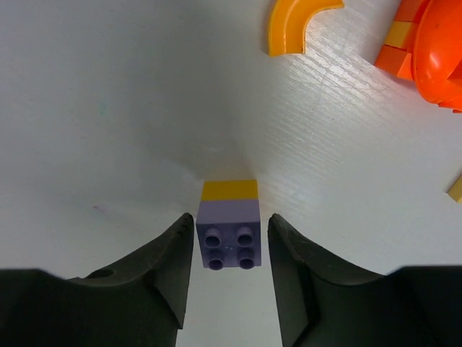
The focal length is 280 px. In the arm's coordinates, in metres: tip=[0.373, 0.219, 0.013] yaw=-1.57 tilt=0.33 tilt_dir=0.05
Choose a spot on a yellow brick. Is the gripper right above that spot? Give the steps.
Yellow brick: pixel (219, 189)
Where the gripper would land: (230, 220)
Error right in the picture ≈ -0.007 m
Error up in the picture ≈ 0.008 m
Picture right, in the arm's axes = (cos(yaw), sin(yaw)) = (cos(-1.57), sin(-1.57)) = (0.001, -1.000)
Picture up, in the arm's axes = (-sin(yaw), cos(yaw)) = (1.000, 0.001)
Move = error right · picture right + error up · picture up = -0.007 · (0.001, -1.000) + 0.008 · (1.000, 0.001) = (0.008, 0.007) m
New position = tip + move = (0.373, 0.219) + (0.008, 0.007) = (0.381, 0.226) m
Length of the move = √(0.008² + 0.007²) = 0.011 m
Lined up (within 0.02 m)? 0.011 < 0.02, so yes
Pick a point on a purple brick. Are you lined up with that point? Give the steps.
Purple brick: pixel (227, 223)
Where the gripper would land: (230, 220)
Error right in the picture ≈ -0.001 m
Error up in the picture ≈ 0.008 m
Picture right, in the arm's axes = (cos(yaw), sin(yaw)) = (cos(-1.57), sin(-1.57)) = (0.001, -1.000)
Picture up, in the arm's axes = (-sin(yaw), cos(yaw)) = (1.000, 0.001)
Move = error right · picture right + error up · picture up = -0.001 · (0.001, -1.000) + 0.008 · (1.000, 0.001) = (0.008, 0.001) m
New position = tip + move = (0.373, 0.219) + (0.008, 0.001) = (0.381, 0.220) m
Length of the move = √(0.008² + 0.001²) = 0.008 m
Lined up (within 0.02 m)? 0.008 < 0.02, so yes
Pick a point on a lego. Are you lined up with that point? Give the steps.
Lego: pixel (291, 14)
Where the gripper would land: (230, 220)
Error right in the picture ≈ 0.027 m
Error up in the picture ≈ 0.094 m
Picture right, in the arm's axes = (cos(yaw), sin(yaw)) = (cos(-1.57), sin(-1.57)) = (0.001, -1.000)
Picture up, in the arm's axes = (-sin(yaw), cos(yaw)) = (1.000, 0.001)
Move = error right · picture right + error up · picture up = 0.027 · (0.001, -1.000) + 0.094 · (1.000, 0.001) = (0.094, -0.027) m
New position = tip + move = (0.373, 0.219) + (0.094, -0.027) = (0.467, 0.192) m
Length of the move = √(0.094² + (-0.027)²) = 0.098 m
Lined up (within 0.02 m)? 0.098 ≥ 0.02, so no
